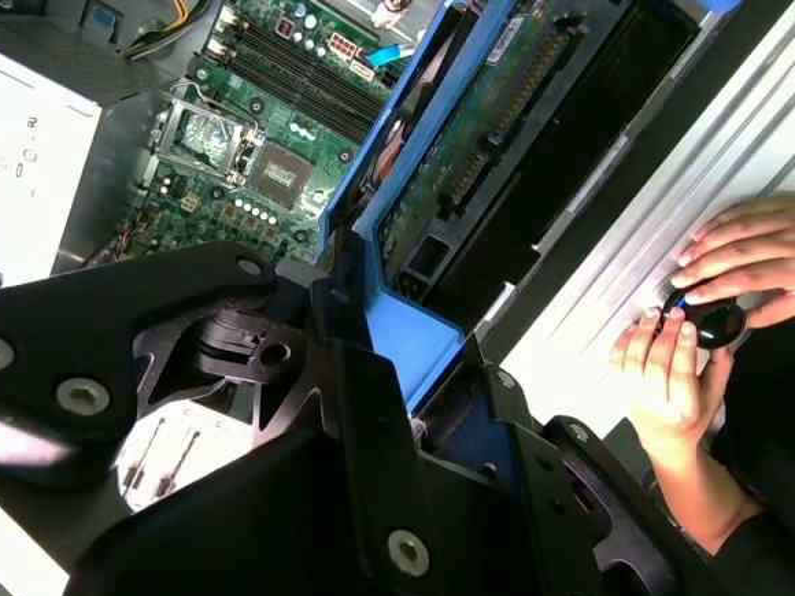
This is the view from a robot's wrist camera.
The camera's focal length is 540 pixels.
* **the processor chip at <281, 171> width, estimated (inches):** 1.6
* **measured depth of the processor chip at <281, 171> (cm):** 42.2
